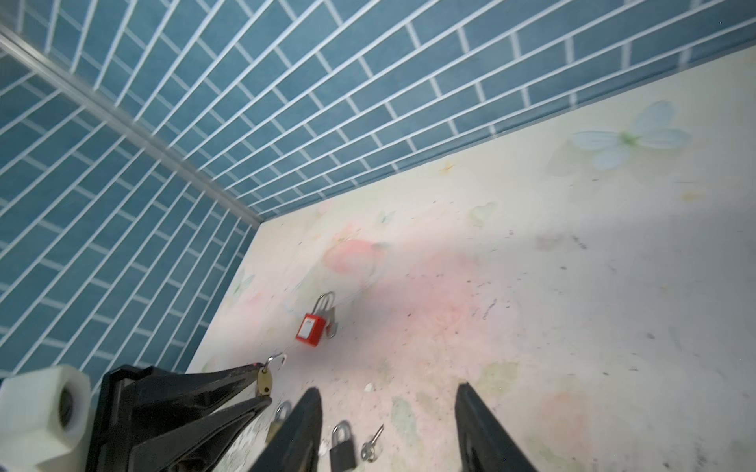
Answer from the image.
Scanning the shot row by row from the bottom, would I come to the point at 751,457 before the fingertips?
yes

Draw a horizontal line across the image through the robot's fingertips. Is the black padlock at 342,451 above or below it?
below

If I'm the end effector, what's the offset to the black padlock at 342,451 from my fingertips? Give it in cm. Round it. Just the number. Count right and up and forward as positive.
-5, -27, 12

